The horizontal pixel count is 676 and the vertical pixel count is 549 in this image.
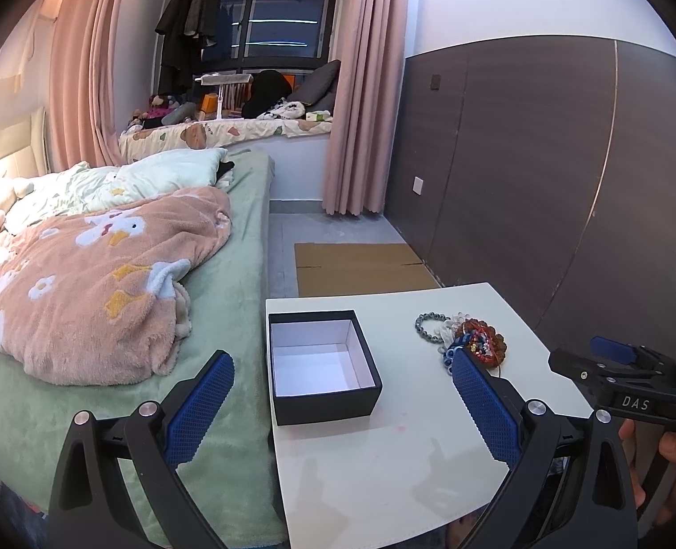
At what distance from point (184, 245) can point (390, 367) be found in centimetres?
42.9

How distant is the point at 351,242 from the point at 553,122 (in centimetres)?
124.2

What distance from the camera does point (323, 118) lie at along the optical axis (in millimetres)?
1574

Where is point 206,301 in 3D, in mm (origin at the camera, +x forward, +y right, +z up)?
(407, -214, -43)

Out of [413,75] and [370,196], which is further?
[370,196]

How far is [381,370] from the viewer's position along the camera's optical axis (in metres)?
0.334

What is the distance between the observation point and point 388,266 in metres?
1.411

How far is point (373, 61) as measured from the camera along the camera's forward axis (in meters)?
1.258

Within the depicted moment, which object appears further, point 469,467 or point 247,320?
point 247,320

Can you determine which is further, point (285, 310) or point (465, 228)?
point (465, 228)

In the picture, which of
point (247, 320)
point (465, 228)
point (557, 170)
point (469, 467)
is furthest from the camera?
point (465, 228)

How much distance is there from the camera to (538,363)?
337mm

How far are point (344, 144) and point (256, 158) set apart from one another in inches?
21.79

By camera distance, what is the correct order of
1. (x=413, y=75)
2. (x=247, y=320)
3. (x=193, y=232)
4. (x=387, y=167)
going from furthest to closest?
(x=387, y=167) → (x=413, y=75) → (x=193, y=232) → (x=247, y=320)

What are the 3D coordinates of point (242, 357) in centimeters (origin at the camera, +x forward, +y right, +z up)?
(33.1, -12.5, -10.8)

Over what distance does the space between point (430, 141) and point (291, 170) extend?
3.015ft

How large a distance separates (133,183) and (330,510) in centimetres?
96.2

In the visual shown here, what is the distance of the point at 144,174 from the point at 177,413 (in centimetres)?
95.9

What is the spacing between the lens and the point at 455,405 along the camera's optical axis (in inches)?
11.39

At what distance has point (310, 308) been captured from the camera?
0.419 meters

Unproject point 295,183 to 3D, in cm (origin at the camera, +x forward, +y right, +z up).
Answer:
(178.8, -29.0, 62.2)

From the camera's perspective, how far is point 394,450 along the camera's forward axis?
0.787ft

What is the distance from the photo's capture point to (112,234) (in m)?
0.382
